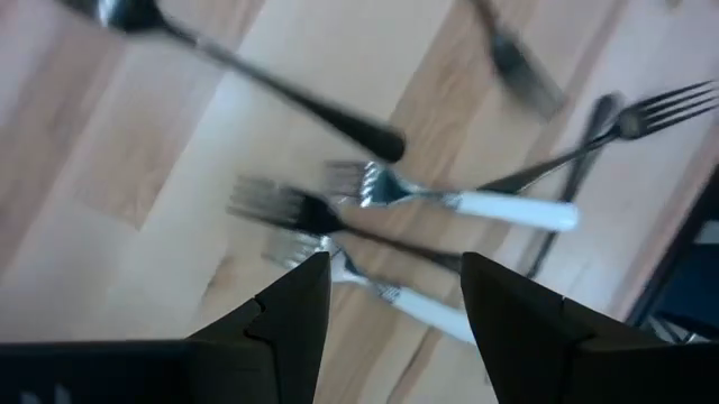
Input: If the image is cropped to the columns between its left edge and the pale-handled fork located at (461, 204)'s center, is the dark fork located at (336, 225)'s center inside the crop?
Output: yes
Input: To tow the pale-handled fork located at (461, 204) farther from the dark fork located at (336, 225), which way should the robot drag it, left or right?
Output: right
